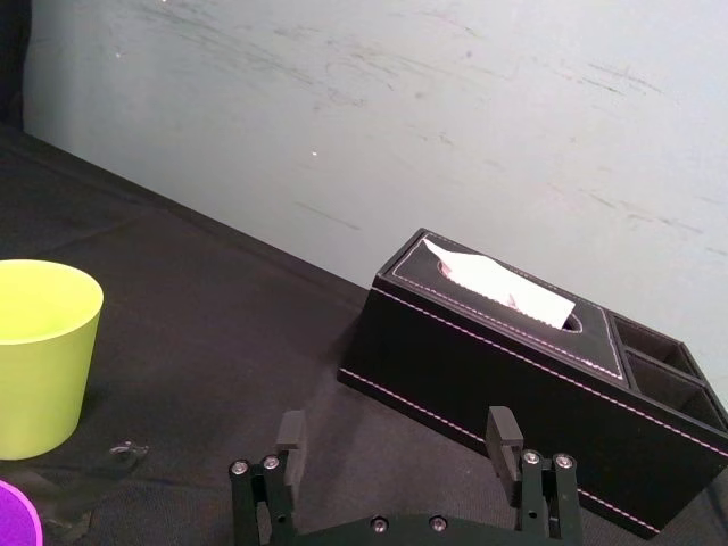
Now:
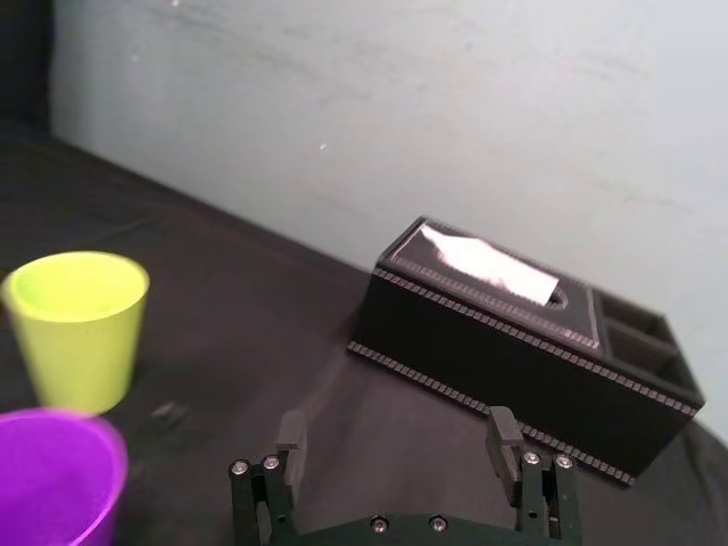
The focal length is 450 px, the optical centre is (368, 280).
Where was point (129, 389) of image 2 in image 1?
[77, 425]
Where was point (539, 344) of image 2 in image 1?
[557, 372]
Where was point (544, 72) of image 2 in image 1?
[547, 83]
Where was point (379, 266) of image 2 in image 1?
[378, 281]
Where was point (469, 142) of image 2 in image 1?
[467, 154]
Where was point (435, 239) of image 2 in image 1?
[438, 253]
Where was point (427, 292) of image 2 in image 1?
[432, 312]
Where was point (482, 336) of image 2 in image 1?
[493, 363]
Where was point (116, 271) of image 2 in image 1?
[67, 283]
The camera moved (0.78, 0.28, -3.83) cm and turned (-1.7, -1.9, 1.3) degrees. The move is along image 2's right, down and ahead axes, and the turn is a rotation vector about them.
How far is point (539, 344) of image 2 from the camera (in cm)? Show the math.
Match in image 1: (557, 372)
Lens distortion: small
Corrected for the turn = (557, 372) rotated by (1.7, 1.9, -1.3) degrees = (576, 355)
Parallax in x = 576 - 539 = 37 px
Pixels from centre = 576 - 368 = 208 px
Depth = (focal length × move right - pixels from centre × move ahead) / parallax = (450 × 0.78 - 208 × (-3.83)) / 37 = (351 - (-796.64)) / 37 = 1147.64 / 37 = 31.0 cm
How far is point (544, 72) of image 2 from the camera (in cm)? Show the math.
Match in image 1: (547, 83)
Lens distortion: small
Corrected for the turn = (547, 83) rotated by (1.7, 1.9, -1.3) degrees = (562, 60)
Parallax in x = 562 - 544 = 18 px
Pixels from centre = 562 - 368 = 194 px
Depth = (focal length × move right - pixels from centre × move ahead) / parallax = (450 × 0.78 - 194 × (-3.83)) / 18 = (351 - (-743.02)) / 18 = 1094.02 / 18 = 60.8 cm
